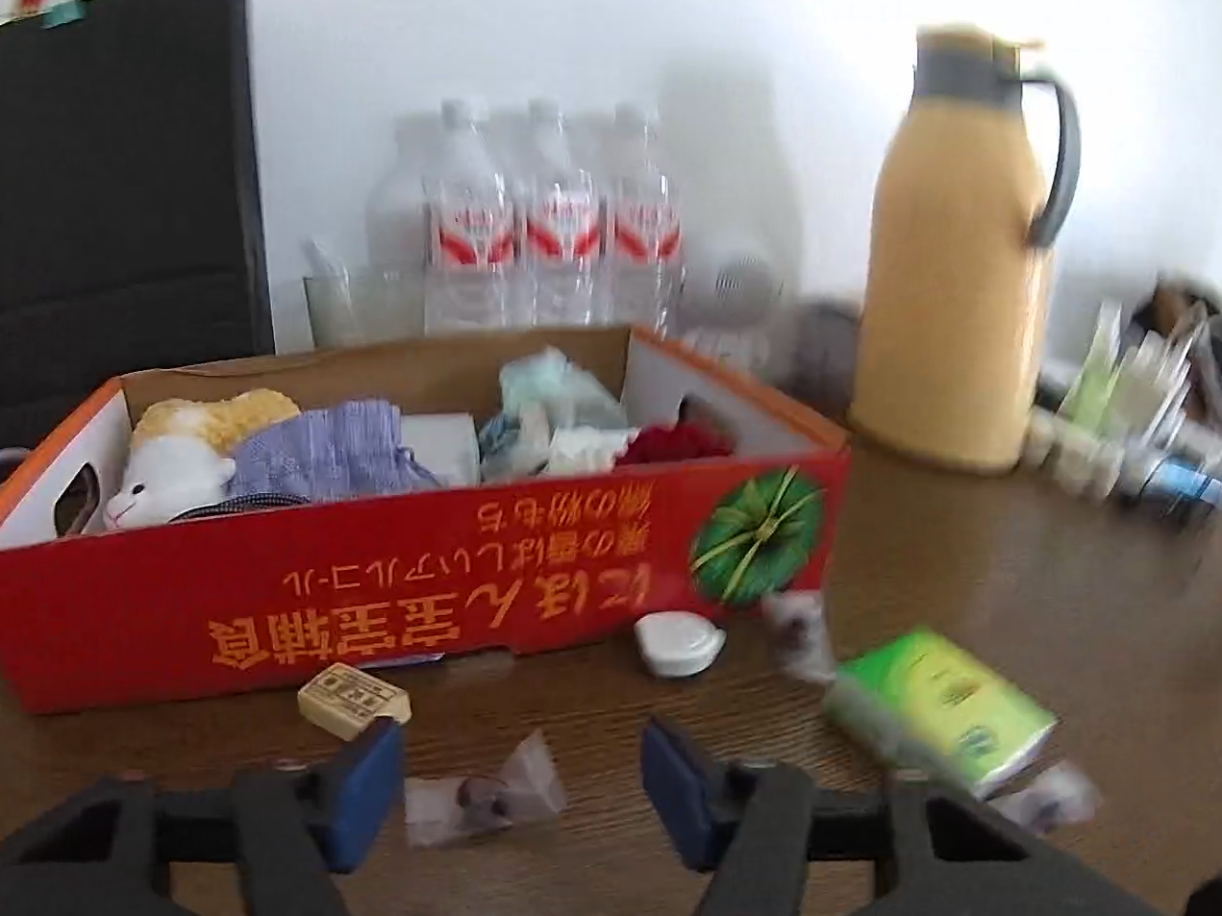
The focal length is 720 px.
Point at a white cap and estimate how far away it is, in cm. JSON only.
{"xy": [670, 641], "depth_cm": 24.6}
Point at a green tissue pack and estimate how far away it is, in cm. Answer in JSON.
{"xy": [945, 712], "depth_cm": 19.4}
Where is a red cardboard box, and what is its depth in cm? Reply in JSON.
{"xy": [372, 602], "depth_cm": 23.0}
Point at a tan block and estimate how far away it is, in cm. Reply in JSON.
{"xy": [353, 701], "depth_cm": 22.0}
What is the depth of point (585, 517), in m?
0.234
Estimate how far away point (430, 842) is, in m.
0.186
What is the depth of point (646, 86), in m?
0.470
